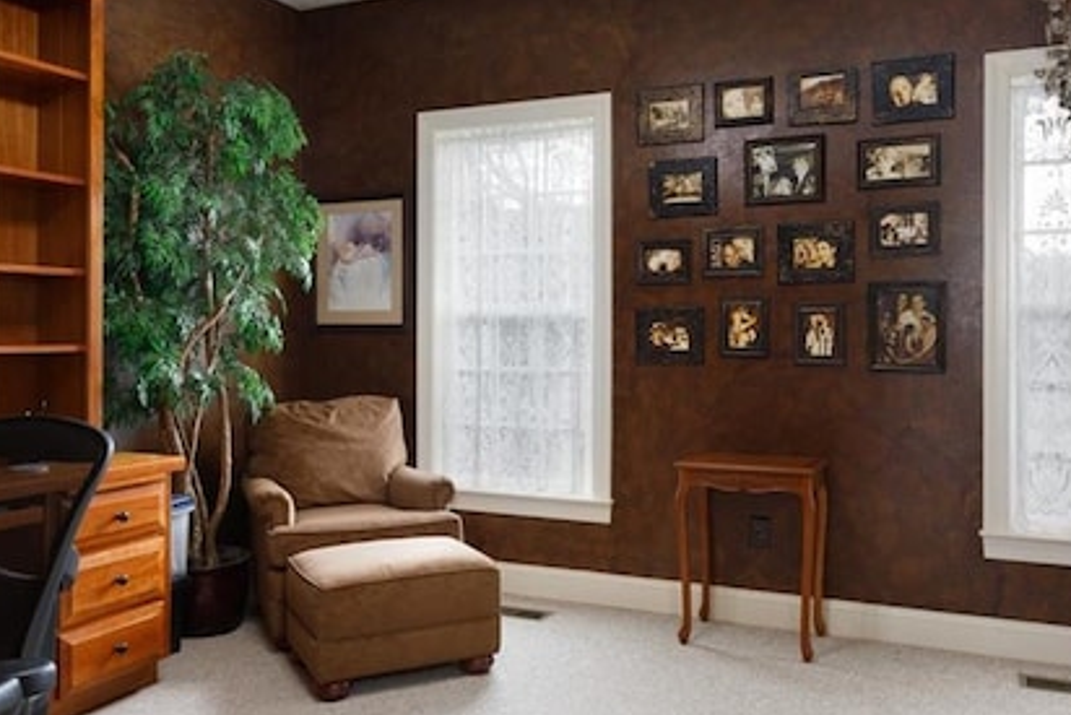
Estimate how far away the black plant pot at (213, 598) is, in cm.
381.1
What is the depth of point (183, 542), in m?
3.699
